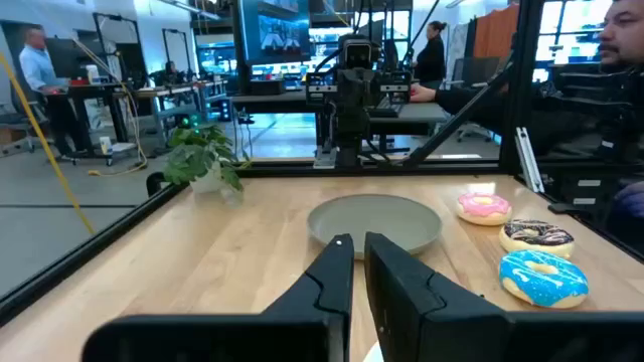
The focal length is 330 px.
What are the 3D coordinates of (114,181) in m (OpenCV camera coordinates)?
(-2.038, -0.026, 3.131)

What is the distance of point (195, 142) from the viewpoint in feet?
2.156

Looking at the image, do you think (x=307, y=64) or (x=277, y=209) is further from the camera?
(x=307, y=64)

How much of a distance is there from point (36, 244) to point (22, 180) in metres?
1.764

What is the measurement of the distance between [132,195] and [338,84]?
280.7 centimetres

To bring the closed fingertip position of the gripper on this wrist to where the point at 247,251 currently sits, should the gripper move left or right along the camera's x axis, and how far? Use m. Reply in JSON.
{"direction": "left", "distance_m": 0.118}

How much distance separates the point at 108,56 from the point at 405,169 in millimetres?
4124

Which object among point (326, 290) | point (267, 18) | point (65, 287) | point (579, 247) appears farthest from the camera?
point (267, 18)

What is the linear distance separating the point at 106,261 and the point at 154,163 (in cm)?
355.9

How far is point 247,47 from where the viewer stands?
3.658ft

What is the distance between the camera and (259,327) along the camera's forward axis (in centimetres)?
3.5

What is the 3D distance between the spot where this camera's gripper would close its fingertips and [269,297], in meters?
0.289

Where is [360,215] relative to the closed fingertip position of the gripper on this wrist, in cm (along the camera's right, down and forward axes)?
(4.9, 3.3, 42.8)

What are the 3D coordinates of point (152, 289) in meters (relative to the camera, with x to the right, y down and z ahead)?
(-0.205, 0.125, 0.385)

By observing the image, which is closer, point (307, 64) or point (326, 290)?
point (326, 290)

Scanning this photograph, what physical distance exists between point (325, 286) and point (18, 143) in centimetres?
592.5

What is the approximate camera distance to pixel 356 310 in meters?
0.341

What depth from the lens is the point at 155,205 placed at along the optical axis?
1.986 ft

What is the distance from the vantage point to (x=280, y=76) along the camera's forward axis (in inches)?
54.67

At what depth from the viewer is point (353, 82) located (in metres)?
0.523

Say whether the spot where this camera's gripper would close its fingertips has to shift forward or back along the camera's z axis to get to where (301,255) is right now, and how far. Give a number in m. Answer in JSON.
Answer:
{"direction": "forward", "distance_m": 0.333}

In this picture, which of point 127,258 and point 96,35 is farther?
point 96,35

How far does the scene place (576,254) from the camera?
42.5 centimetres

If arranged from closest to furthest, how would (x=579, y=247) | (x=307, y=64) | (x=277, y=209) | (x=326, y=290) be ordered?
(x=326, y=290) → (x=579, y=247) → (x=277, y=209) → (x=307, y=64)

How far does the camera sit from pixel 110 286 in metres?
0.392

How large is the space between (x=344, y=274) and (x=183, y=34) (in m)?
5.249

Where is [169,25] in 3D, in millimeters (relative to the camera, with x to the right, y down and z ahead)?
(-2163, -2214, 4505)
